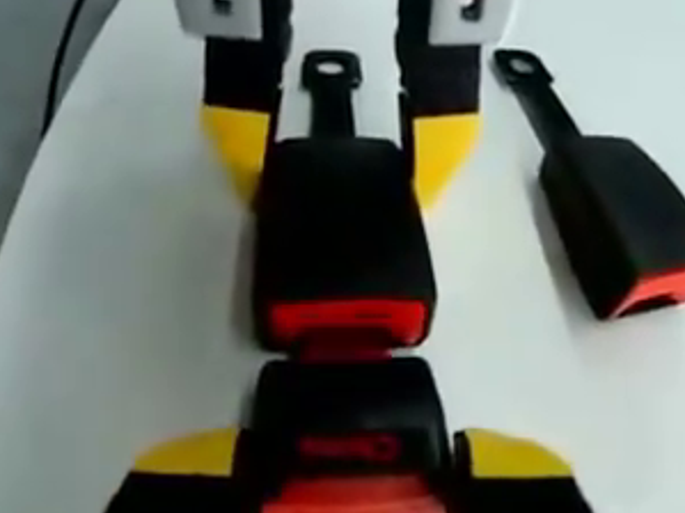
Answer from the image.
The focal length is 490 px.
pixel x=349, y=17 depth value: 255 mm.
which farther pixel x=418, y=257 or pixel x=303, y=33: Pixel x=303, y=33.
lens-to-pixel x=65, y=147 distance: 194 mm.
pixel x=202, y=280 to pixel x=418, y=257 dist: 75 mm.
distance camera to pixel x=209, y=390: 141 mm.
pixel x=202, y=280 distance to camera: 162 mm.
pixel x=303, y=33–pixel x=65, y=147 distance: 139 mm.
